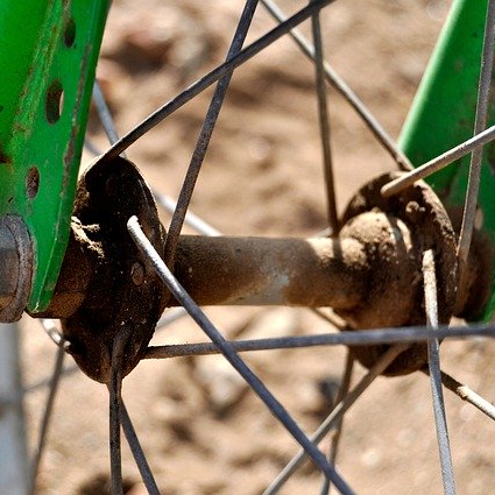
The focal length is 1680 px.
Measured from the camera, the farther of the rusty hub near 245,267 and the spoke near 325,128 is the spoke.
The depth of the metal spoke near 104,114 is 32.9 centimetres.
